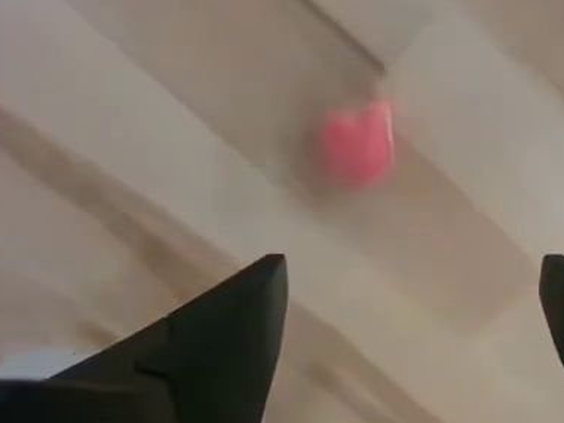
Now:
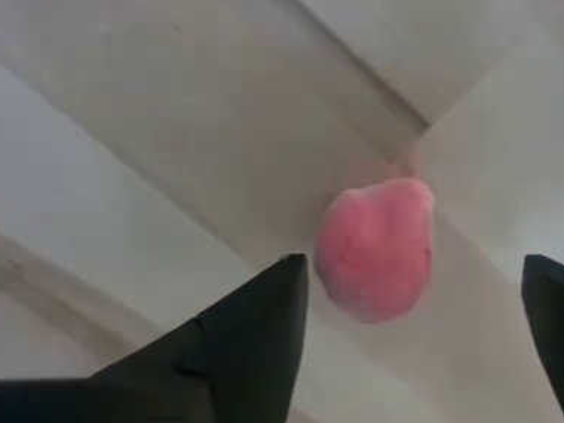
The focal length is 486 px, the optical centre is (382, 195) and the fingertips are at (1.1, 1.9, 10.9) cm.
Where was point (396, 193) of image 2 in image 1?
[366, 119]
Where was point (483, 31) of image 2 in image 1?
[413, 6]
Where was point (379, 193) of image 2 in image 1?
[355, 120]
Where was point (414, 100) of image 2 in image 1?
[372, 49]
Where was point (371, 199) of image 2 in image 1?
[350, 124]
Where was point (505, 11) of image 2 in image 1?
out of view
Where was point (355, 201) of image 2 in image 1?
[338, 126]
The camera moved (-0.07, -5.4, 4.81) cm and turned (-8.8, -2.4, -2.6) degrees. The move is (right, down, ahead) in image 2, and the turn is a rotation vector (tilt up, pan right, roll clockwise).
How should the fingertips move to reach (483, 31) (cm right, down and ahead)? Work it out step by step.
Same point in image 1: (413, 6)
Lens distortion: small
With the camera's turn undone = (413, 6) rotated by (8.8, 2.4, 2.6) degrees = (448, -85)
Shift in y = -85 - 31 = -116 px
Pixels from centre = -85 - 195 = -280 px
Depth = (focal length × move down - pixels from centre × move ahead) / shift = (486 × (-5.4) - (-280) × 4.81) / (-116) = (-2624.4 - (-1346.8)) / (-116) = -1277.6 / (-116) = 11.0 cm
Right of the camera = (x - centre x) × depth / focal length = (483 - 382) × 11.0 / 486 = 2.3 cm
Down from the camera = (y - centre y) × depth / focal length = (31 - 195) × 11.0 / 486 = -3.7 cm
Offset = (right, down, depth) - fingertips = (2.3, -3.7, 11.0) - (1.1, 1.9, 10.9) = (1.2, -5.6, 0.1) cm
Between the fingers? no
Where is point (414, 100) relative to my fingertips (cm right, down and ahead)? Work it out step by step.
Same point in image 1: (372, 49)
Lens distortion: small
With the camera's turn undone = (372, 49) rotated by (8.8, 2.4, 2.6) degrees = (401, -37)
Shift in y = -37 - 100 = -137 px
Pixels from centre = -37 - 195 = -232 px
Depth = (focal length × move down - pixels from centre × move ahead) / shift = (486 × (-5.4) - (-232) × 4.81) / (-137) = (-2624.4 - (-1115.92)) / (-137) = -1508.48 / (-137) = 11.0 cm
Right of the camera = (x - centre x) × depth / focal length = (414 - 382) × 11.0 / 486 = 0.7 cm
Down from the camera = (y - centre y) × depth / focal length = (100 - 195) × 11.0 / 486 = -2.2 cm
Offset = (right, down, depth) - fingertips = (0.7, -2.2, 11.0) - (1.1, 1.9, 10.9) = (-0.4, -4.1, 0.1) cm
Between the fingers? no
